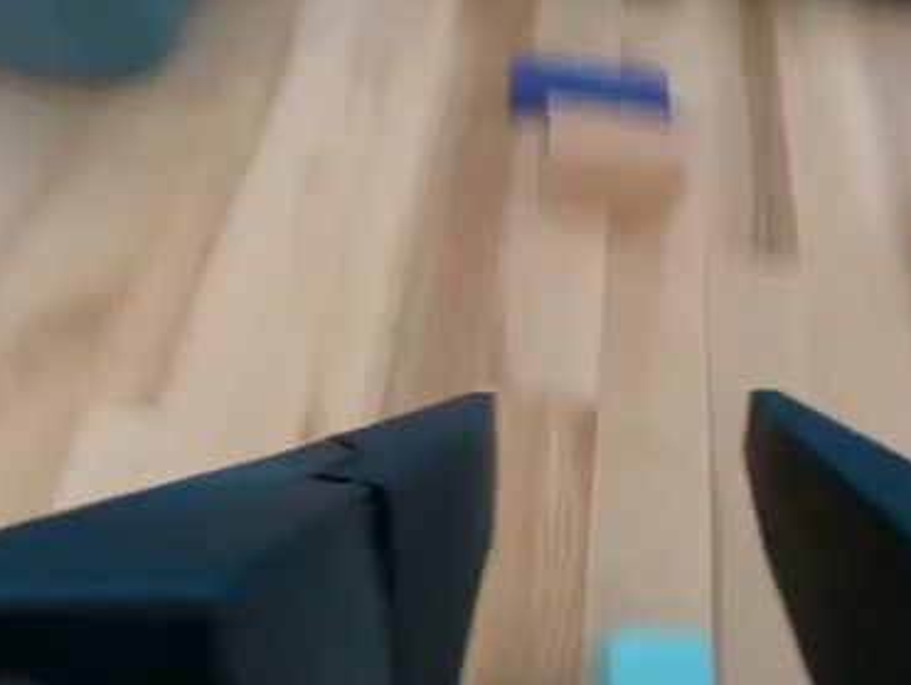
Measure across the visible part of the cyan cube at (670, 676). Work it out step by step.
True size ≈ 3.5 cm
Edge pixels: (594, 676), (712, 676)
Apparent size = 712 − 594 = 118 px
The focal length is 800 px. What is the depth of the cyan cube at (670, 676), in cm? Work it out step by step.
Distance from the camera = focal length × true size / apparent size = 800 × 3.5 / 118 = 23.7 cm
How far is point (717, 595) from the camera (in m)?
0.273
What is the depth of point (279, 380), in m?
0.287
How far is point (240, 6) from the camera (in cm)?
38.2
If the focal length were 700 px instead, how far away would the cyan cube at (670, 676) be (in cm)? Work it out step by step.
Distance from the camera = focal length × true size / apparent size = 700 × 3.5 / 118 = 20.8 cm
